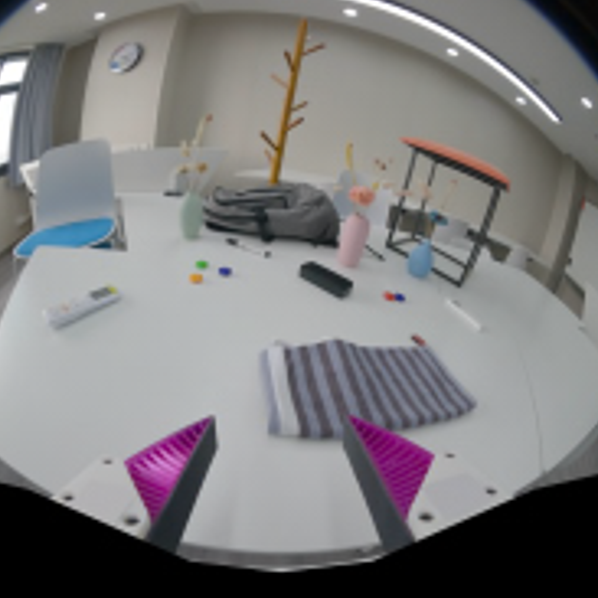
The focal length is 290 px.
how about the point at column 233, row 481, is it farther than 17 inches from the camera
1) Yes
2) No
2)
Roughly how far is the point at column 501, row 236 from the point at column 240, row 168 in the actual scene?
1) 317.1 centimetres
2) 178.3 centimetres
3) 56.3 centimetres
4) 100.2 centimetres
1)
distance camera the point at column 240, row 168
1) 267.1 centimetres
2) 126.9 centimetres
1)
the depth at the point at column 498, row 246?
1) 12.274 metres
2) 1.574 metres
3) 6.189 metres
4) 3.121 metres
4)
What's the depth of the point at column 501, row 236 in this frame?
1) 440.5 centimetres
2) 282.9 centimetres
2)
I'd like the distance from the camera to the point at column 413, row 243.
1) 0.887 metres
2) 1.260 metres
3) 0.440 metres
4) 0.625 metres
2)
